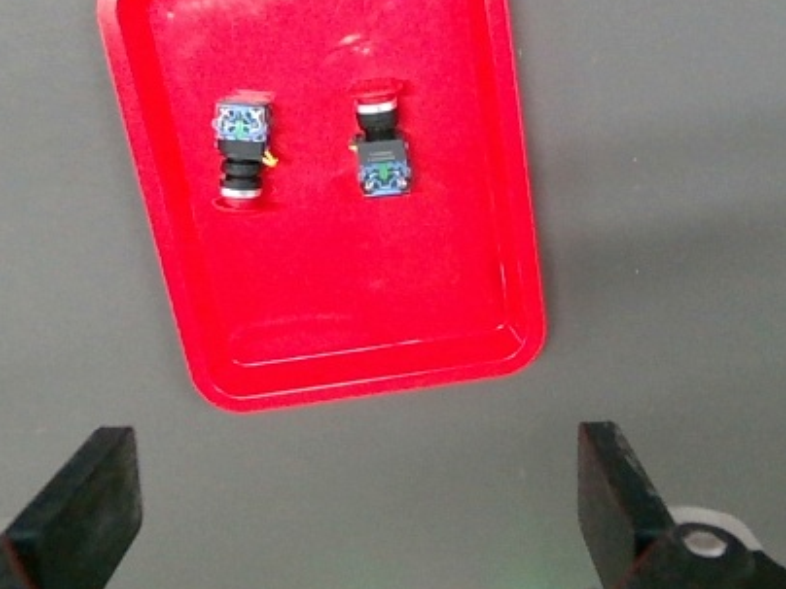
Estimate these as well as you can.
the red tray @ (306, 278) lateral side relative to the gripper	Left.
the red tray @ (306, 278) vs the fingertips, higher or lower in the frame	Higher.
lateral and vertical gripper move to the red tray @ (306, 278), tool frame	7 centimeters to the left, then 4 centimeters down.
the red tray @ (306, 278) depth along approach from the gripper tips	40 centimeters.
